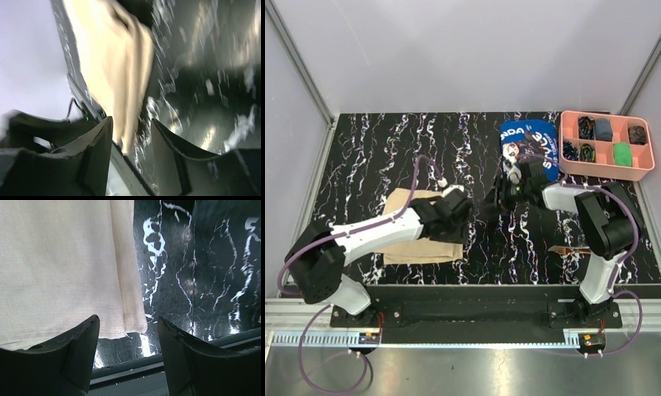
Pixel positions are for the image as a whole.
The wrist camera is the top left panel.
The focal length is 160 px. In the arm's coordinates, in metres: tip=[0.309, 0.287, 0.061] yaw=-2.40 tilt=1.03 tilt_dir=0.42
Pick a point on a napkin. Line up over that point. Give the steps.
Napkin: pixel (110, 61)
Where the gripper would land: (172, 102)
Gap right in the image ≈ -0.141 m
Gap up in the image ≈ 0.003 m
Image right, in the arm's axes = (cos(yaw), sin(yaw)) = (cos(-2.40), sin(-2.40)) = (-0.737, -0.675)
Image up, in the arm's axes = (-sin(yaw), cos(yaw)) = (0.675, -0.737)
Move = gap right · image right + gap up · image up = -0.141 · (-0.737, -0.675) + 0.003 · (0.675, -0.737) = (0.106, 0.093) m
New position = tip + move = (0.309, 0.287) + (0.106, 0.093) = (0.415, 0.380) m
Length of the move = √(0.106² + 0.093²) = 0.141 m
Lined up to begin with (within 0.02 m)? 0.141 ≥ 0.02, so no
